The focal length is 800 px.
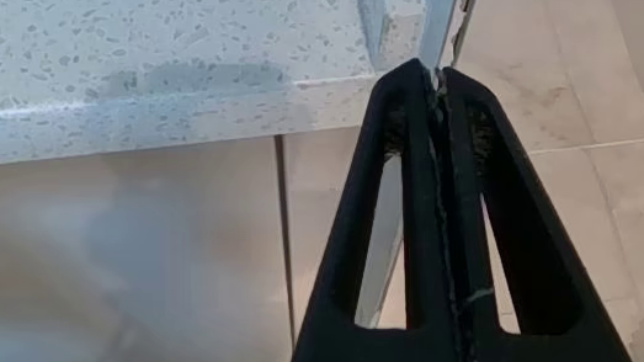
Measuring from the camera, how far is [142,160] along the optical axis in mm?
385

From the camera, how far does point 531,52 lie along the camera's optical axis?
28.4 centimetres

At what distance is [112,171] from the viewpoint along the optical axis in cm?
38.9

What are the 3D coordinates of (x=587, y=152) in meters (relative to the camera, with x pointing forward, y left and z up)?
(0.366, -0.125, 0.014)

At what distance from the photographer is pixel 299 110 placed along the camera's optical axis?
12.95 inches

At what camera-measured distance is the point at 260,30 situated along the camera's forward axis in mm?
322

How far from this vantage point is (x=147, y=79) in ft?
1.023

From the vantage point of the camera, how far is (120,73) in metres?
0.312

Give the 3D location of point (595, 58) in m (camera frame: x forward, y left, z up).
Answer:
(0.291, -0.103, 0.047)

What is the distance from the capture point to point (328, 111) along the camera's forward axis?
0.331 meters

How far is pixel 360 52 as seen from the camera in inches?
12.64
